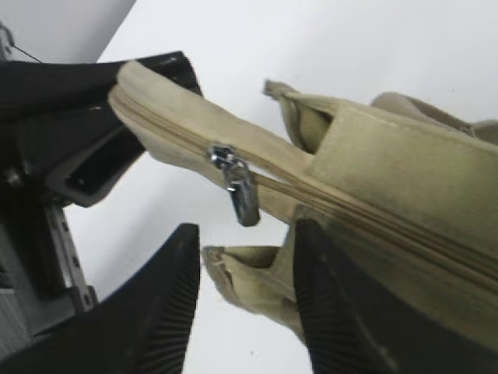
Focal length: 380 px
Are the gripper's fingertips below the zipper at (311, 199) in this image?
Yes.
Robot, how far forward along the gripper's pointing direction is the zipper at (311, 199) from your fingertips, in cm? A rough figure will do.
2
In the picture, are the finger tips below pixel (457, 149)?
Yes.
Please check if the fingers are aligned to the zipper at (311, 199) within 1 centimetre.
No.
